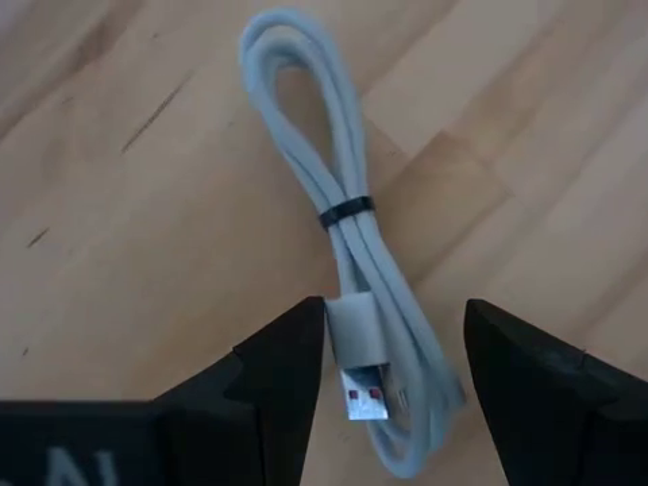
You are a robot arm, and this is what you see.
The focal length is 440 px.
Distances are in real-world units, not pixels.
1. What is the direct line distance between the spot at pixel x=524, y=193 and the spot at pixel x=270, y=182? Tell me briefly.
Around 6.9 centimeters.
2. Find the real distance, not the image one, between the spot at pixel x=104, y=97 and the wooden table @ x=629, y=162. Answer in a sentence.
I'd say 14.6 centimeters.
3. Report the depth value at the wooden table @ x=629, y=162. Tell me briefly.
Around 11.3 centimeters.
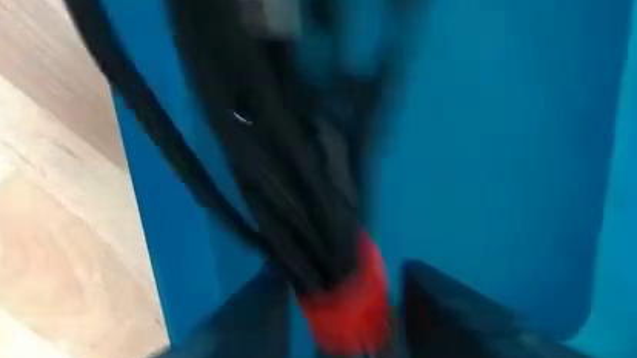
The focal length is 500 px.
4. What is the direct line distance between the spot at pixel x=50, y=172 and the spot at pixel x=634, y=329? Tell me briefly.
Around 25.0 centimeters.
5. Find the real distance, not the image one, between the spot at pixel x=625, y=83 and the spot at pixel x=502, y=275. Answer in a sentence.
I'd say 9.4 centimeters.
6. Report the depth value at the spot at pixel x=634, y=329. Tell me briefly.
Around 22.3 centimeters.
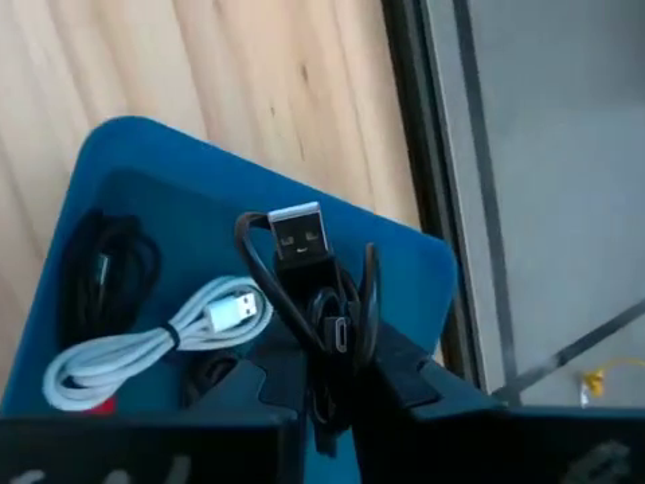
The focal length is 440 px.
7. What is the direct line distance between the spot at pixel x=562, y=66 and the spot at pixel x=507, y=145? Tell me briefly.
Around 47.7 centimeters.
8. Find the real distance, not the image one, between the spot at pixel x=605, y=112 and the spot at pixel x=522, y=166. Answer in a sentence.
I'd say 62.8 centimeters.
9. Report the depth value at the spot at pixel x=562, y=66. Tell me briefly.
Around 190.3 centimeters.
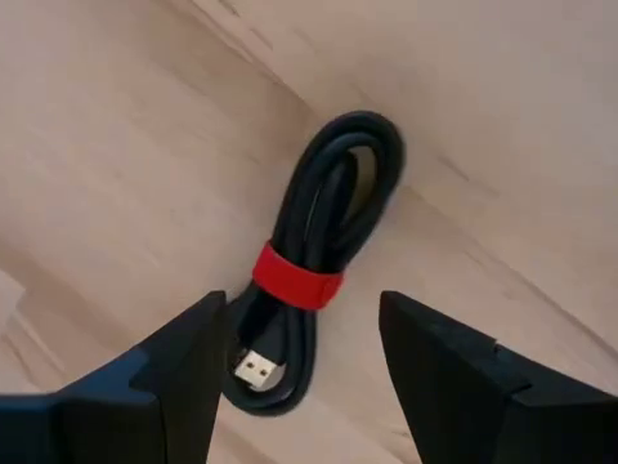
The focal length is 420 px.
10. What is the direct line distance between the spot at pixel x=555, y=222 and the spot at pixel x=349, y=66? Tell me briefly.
Around 9.1 centimeters.
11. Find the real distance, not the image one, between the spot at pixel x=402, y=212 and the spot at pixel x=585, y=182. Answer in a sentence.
I'd say 6.1 centimeters.
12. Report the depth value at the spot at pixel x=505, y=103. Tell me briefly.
Around 14.5 centimeters.
